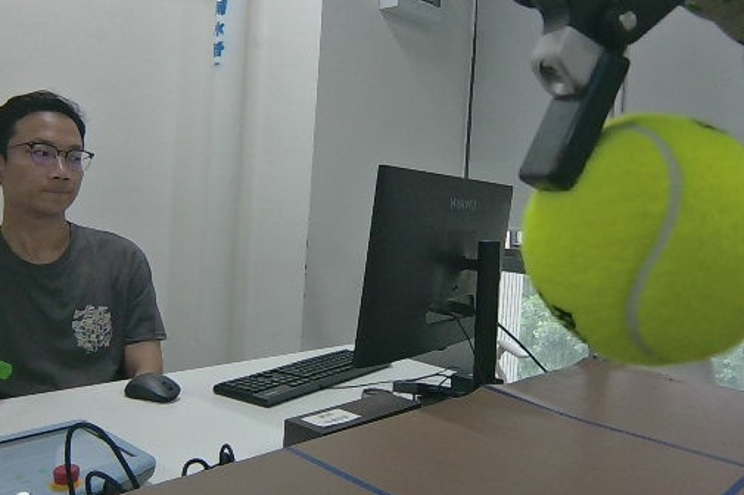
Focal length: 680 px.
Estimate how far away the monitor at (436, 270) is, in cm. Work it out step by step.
Real size ≈ 31.6 cm
Edge pixels: (425, 352), (449, 175)
Size in the image = √((449 − 425)² + (352 − 175)²) = 179 px
Distance from the camera = focal length × real size ÷ size in the image = 680 × 31.6 ÷ 179 = 120.0 cm
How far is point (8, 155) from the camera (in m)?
1.338
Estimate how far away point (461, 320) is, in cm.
130.0
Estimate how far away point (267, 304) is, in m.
2.516
